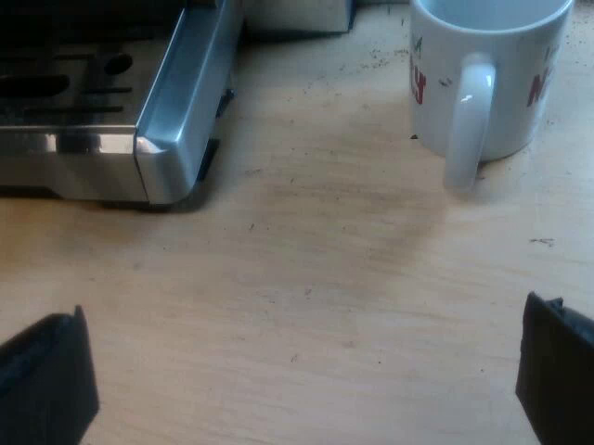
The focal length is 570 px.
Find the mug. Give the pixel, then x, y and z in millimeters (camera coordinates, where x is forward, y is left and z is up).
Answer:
(520,56), at (278, -104, 86)

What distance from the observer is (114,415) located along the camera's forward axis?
0.958 ft

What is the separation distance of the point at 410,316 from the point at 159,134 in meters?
0.171

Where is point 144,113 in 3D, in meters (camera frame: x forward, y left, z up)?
(0.326, 0.092, 0.068)

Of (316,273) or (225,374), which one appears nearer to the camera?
(225,374)

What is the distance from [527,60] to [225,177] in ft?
0.625

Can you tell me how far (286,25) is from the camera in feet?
1.393

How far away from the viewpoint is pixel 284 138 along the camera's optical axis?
1.246ft

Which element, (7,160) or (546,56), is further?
(7,160)

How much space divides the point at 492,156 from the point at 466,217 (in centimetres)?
4.4

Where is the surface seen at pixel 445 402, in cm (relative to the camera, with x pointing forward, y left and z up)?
(26.9, -6.6, -8.0)

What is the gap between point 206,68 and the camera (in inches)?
13.89

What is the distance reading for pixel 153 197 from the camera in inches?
13.43

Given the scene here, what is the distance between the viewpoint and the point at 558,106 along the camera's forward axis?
0.358 metres

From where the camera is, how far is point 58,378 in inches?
3.36

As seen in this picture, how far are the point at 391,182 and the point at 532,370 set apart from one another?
250 mm

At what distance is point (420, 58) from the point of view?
304 mm

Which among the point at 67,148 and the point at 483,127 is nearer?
the point at 483,127
